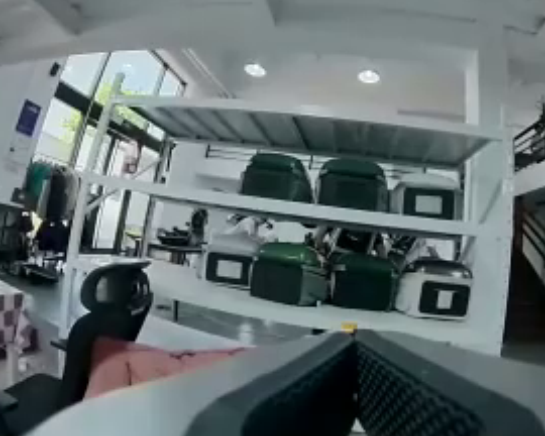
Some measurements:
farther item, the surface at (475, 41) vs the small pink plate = Not in frame
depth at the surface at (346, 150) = 1.67 m
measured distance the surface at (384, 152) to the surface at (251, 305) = 1.06 m
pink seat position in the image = (150, 368)
